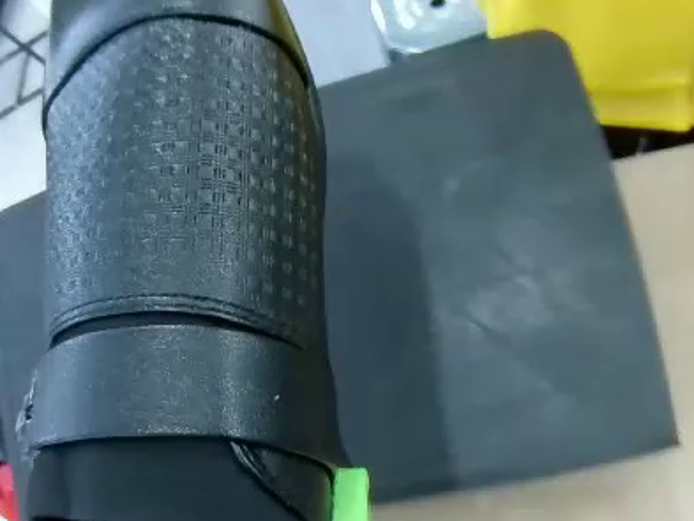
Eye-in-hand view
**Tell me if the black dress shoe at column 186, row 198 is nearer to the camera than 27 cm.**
yes

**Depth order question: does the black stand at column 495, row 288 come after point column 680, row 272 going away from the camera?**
no

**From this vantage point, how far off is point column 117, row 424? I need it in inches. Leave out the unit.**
3.9

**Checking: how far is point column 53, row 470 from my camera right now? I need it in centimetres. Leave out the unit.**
9.9

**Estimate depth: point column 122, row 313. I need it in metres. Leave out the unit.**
0.109

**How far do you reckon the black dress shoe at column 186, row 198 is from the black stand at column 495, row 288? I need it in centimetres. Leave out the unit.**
25.3

